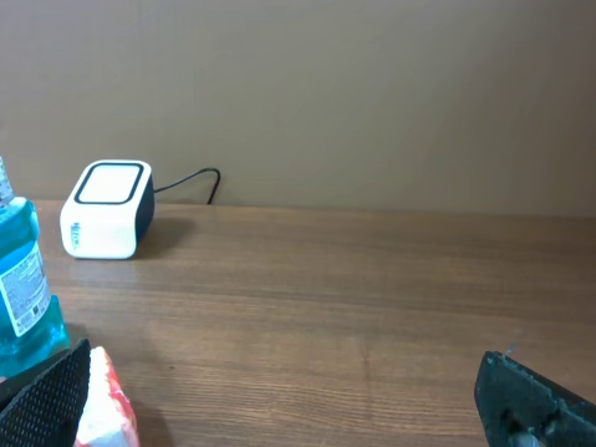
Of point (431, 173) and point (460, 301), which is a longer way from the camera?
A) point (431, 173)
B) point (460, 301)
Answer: A) point (431, 173)
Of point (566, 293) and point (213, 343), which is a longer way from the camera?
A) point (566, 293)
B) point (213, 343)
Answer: A) point (566, 293)
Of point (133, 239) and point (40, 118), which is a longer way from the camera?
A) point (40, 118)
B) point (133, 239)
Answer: A) point (40, 118)
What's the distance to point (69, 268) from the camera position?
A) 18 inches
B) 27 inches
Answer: A) 18 inches
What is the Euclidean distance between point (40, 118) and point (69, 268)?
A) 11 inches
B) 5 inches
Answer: A) 11 inches
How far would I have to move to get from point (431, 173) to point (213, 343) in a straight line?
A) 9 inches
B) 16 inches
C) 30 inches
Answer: B) 16 inches
